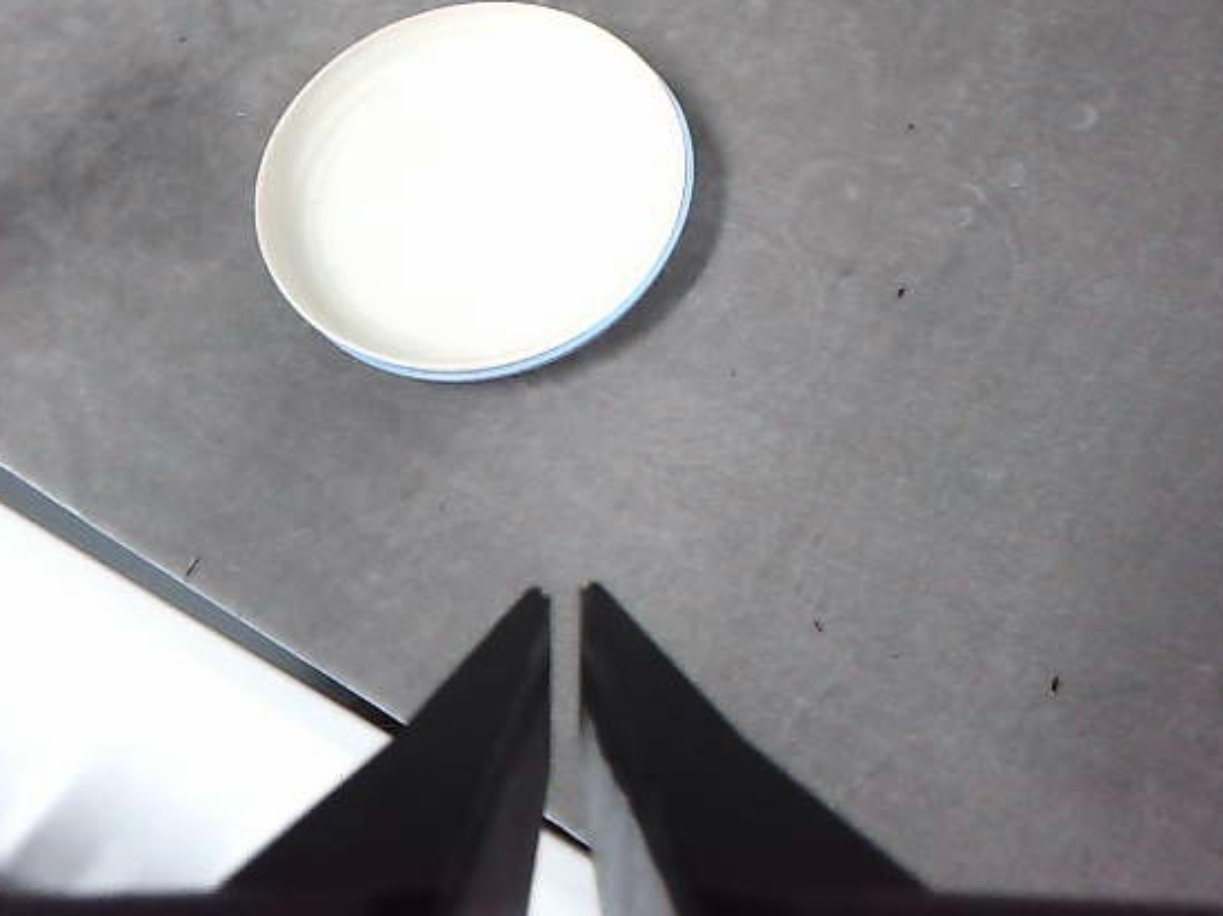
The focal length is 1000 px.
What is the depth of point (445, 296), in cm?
46.2
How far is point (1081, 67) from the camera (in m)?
0.457
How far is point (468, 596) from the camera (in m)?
0.412
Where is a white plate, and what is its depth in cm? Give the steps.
Pixel: (476, 181)
Edges: (328, 335), (620, 42)
Size in the image = sqrt((620 - 328)^2 + (335 - 42)^2) = 414 px
Real size ≈ 19.7 cm
Distance = focal length * real size / size in the image = 1000 * 19.7 / 414 = 47.6 cm
